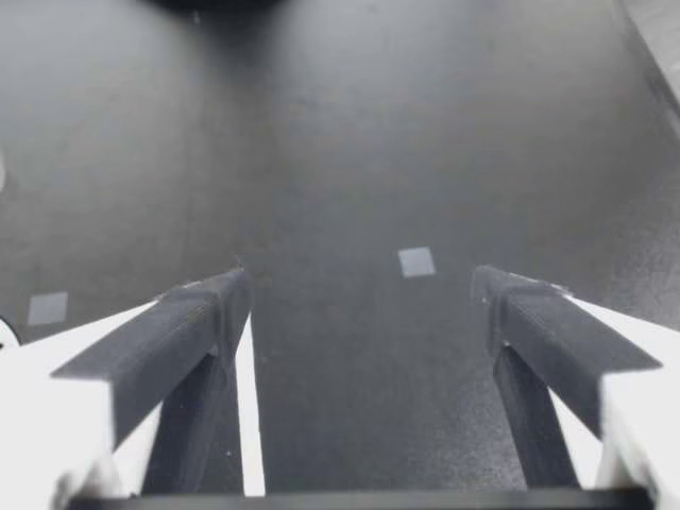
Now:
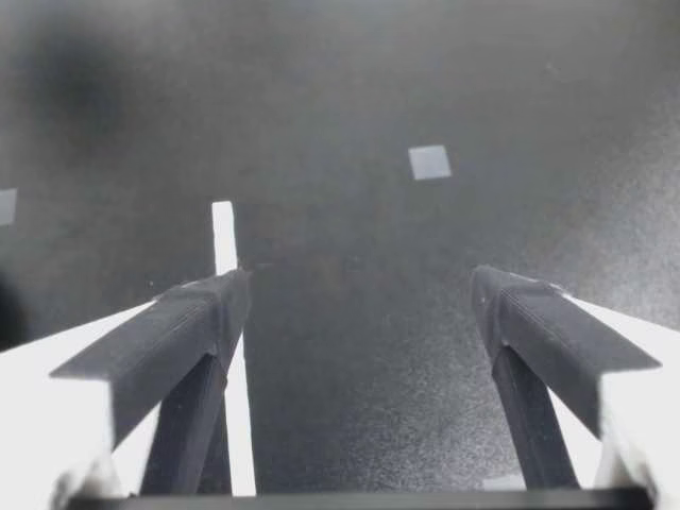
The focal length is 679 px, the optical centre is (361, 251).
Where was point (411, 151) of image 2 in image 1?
[400, 253]
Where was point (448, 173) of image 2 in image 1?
[433, 271]
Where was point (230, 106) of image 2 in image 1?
[247, 219]
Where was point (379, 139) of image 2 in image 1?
[372, 244]
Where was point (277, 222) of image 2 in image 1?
[288, 315]
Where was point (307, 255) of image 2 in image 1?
[313, 342]
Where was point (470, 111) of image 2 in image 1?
[448, 218]
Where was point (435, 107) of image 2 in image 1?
[418, 216]
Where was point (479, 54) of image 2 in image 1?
[454, 172]
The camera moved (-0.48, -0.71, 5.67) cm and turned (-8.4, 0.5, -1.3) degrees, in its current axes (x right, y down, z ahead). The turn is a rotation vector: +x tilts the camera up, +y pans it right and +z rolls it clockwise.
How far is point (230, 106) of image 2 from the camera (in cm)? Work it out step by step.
In image 1: (247, 219)
Lens distortion: small
With the camera's turn undone = (247, 219) rotated by (8.4, -0.5, 1.3) degrees = (241, 115)
Parallax in x = 241 - 230 = 11 px
Pixels from centre = 241 - 361 = -120 px
Depth = (focal length * move right - pixels from centre * move ahead) / parallax = (679 * (-0.48) - (-120) * 5.67) / 11 = (-325.92 - (-680.4)) / 11 = 354.48 / 11 = 32.2 cm
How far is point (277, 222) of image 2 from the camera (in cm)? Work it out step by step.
In image 1: (288, 315)
Lens distortion: small
With the camera's turn undone = (288, 315) rotated by (8.4, -0.5, 1.3) degrees = (282, 214)
Parallax in y = 214 - 222 = -8 px, too small to triangulate
Depth ~ 29.6 cm
